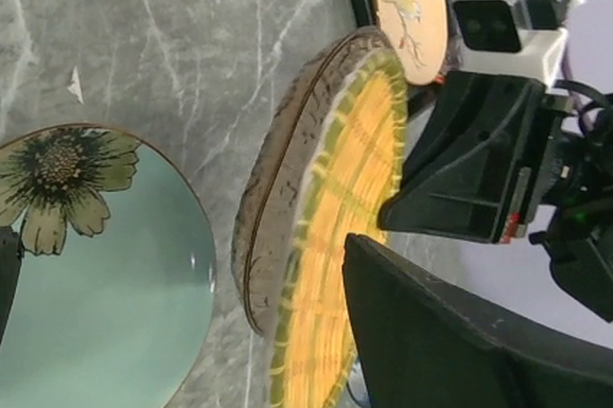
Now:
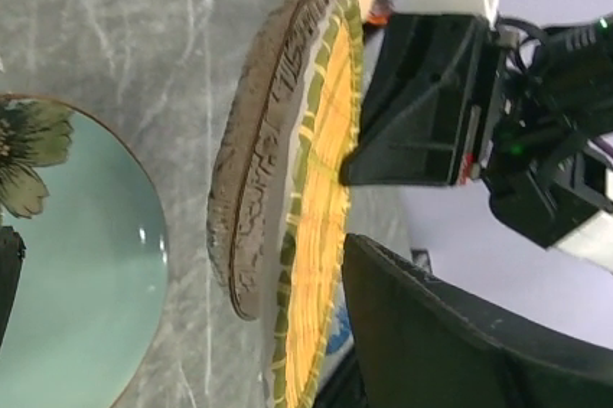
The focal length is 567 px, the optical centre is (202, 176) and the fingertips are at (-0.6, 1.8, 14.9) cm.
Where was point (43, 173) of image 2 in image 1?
[108, 197]
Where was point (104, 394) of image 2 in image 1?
out of view
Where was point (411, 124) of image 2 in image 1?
[456, 178]
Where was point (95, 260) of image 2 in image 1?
[146, 283]
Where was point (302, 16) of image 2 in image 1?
[331, 67]
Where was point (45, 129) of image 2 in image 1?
[114, 157]
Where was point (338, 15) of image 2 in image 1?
[366, 69]
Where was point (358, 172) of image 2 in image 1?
[396, 218]
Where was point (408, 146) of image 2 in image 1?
[452, 198]
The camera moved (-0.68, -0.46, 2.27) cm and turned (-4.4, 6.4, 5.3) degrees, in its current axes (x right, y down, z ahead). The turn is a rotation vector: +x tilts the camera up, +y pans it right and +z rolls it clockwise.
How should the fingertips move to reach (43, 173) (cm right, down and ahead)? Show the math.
Same point in image 1: (108, 197)
Lens distortion: small
With the camera's turn undone = (108, 197) rotated by (4.4, -6.4, -5.3) degrees = (42, 165)
Shift in y = 165 - 173 = -8 px, too small to triangulate
Estimated depth: about 31.6 cm
Right of the camera = (x - centre x) * depth / focal length = (43 - 202) * 31.6 / 567 = -8.9 cm
Down from the camera = (y - centre y) * depth / focal length = (173 - 176) * 31.6 / 567 = -0.2 cm
Offset = (right, down, depth) - fingertips = (-8.9, -0.2, 31.6) - (-0.6, 1.8, 14.9) = (-8.3, -2.0, 16.7) cm
Between the fingers? no
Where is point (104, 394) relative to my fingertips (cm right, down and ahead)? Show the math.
Same point in image 1: out of view, so can't triangulate
Estimated depth: about 33.7 cm
Right of the camera = (x - centre x) * depth / focal length = (104 - 202) * 33.7 / 567 = -5.8 cm
Down from the camera = (y - centre y) * depth / focal length = (394 - 176) * 33.7 / 567 = 13.0 cm
Offset = (right, down, depth) - fingertips = (-5.8, 13.0, 33.7) - (-0.6, 1.8, 14.9) = (-5.2, 11.2, 18.8) cm
Between the fingers? no
